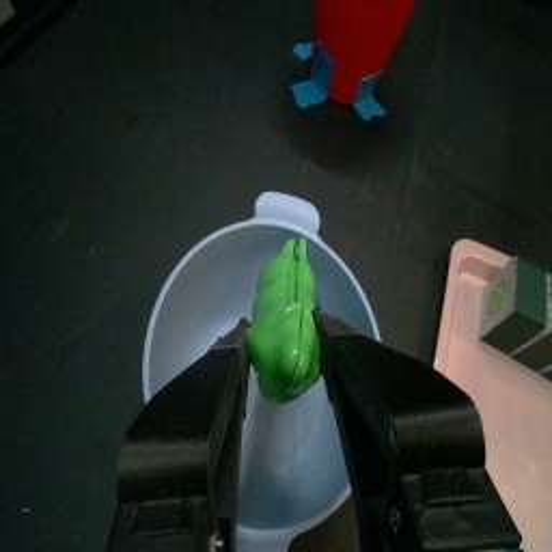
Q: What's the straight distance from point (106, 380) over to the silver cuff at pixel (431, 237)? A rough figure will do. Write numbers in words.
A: No silver cuff in this image
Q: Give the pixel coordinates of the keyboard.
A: Keyboard not visible
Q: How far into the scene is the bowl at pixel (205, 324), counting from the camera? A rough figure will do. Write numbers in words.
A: Twenty centimetres
